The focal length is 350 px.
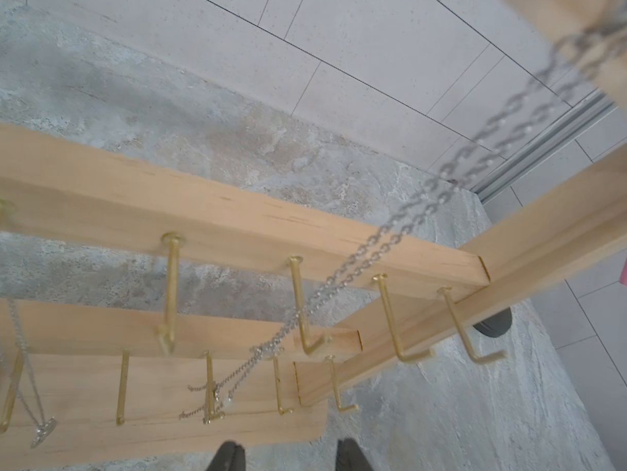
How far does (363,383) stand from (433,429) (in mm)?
88

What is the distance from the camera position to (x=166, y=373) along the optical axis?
0.220 m

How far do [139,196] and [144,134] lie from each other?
0.269 meters

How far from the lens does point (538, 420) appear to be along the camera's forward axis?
0.446 metres

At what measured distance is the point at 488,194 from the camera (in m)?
0.738

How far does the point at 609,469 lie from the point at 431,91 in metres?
0.547

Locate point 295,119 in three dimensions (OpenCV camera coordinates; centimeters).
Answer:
(-2.7, -14.3, 47.0)

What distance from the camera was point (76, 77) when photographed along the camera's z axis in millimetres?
311

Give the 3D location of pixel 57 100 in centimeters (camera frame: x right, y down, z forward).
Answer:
(-22.0, -10.8, 28.8)

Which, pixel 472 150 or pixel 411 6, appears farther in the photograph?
pixel 472 150

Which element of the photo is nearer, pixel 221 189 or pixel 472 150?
pixel 221 189

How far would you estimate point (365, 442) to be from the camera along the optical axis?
0.289 m

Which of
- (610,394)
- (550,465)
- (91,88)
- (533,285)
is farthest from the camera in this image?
(610,394)

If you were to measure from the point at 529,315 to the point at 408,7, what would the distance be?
1.502ft

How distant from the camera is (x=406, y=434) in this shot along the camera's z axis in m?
0.319

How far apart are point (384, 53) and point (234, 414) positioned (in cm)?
45.9

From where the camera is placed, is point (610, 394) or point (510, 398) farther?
point (610, 394)

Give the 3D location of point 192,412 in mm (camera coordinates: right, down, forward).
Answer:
(-80, 109, 218)

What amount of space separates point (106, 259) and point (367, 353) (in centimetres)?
19.4

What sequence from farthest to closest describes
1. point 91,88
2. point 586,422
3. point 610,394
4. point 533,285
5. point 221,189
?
point 610,394, point 586,422, point 91,88, point 533,285, point 221,189

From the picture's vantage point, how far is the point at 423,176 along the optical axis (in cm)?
60.1

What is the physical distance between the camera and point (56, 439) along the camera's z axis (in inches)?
7.03

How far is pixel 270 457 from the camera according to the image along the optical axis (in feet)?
0.787
